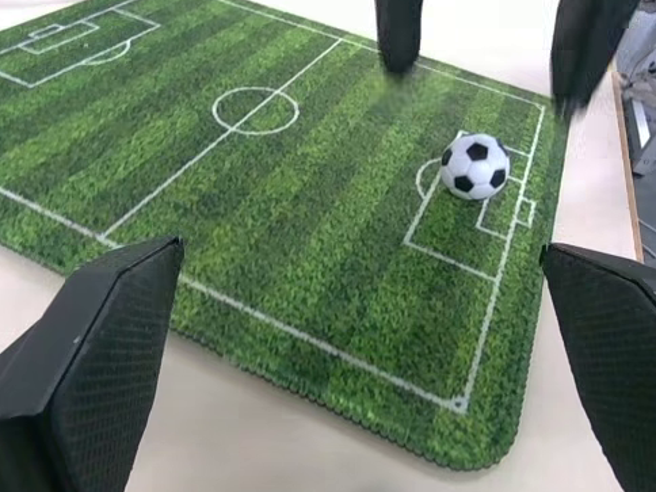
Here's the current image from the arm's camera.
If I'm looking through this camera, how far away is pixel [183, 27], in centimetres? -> ~24.9 cm.
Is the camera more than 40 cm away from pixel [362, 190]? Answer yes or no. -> No.
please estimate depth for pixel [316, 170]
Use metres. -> ~0.181 m.
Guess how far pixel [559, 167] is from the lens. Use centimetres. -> ~20.8 cm.
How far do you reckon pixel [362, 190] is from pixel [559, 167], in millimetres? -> ~86 mm.
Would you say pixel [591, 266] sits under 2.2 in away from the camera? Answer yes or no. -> No.
